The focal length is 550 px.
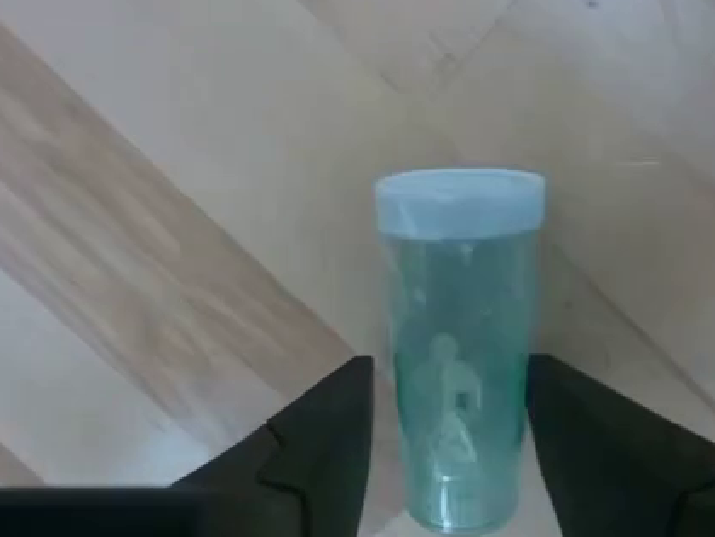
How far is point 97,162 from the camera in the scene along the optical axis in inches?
4.60

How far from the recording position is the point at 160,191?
0.377ft

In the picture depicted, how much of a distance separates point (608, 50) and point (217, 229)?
78mm

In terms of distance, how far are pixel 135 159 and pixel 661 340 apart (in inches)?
4.20

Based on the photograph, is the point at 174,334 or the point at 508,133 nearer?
the point at 508,133

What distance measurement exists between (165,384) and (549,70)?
0.337ft

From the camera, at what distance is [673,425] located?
7.1cm

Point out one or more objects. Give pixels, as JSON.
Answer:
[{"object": "clear greenish pill bottle", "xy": [460, 416]}]

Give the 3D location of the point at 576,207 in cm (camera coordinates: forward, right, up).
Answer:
(9.4, 3.8, 1.1)

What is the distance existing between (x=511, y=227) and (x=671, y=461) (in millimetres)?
40

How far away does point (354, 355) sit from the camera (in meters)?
0.114

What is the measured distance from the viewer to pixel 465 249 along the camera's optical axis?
0.283ft

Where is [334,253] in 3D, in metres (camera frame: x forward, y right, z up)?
(0.108, -0.004, 0.003)

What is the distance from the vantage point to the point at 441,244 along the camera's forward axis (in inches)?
3.42

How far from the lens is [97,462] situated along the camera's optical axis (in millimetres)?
141

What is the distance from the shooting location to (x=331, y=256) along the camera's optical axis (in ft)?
0.357

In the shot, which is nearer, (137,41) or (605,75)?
(605,75)

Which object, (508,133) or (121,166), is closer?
(508,133)
